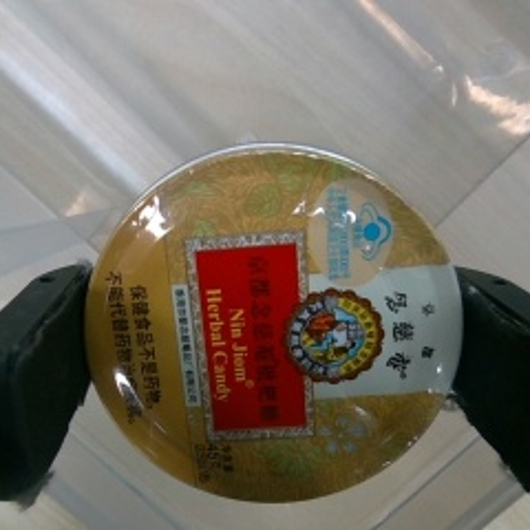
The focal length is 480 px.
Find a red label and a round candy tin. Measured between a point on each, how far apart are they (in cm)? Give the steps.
Red label: pixel (250, 274), depth ~ 7.5 cm
Round candy tin: pixel (274, 312), depth ~ 7.6 cm
Gap in the image plane ~ 0.7 cm
Depth gap = 7.6 - 7.5 = 0.1 cm
Distance = sqrt(gap in the image plane**2 + depth gap**2) = sqrt(0.7**2 + 0.1**2) = 0.7 cm
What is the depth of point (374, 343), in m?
0.076
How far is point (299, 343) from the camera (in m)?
0.076
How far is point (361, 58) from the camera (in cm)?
16.6
